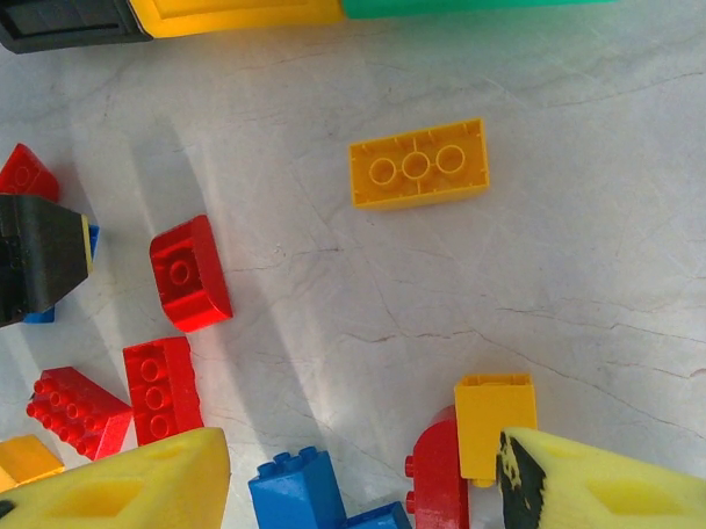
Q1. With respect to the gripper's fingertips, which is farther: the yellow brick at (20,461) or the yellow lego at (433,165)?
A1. the yellow brick

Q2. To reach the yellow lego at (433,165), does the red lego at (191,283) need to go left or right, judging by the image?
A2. right

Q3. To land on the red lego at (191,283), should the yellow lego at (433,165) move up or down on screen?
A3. down

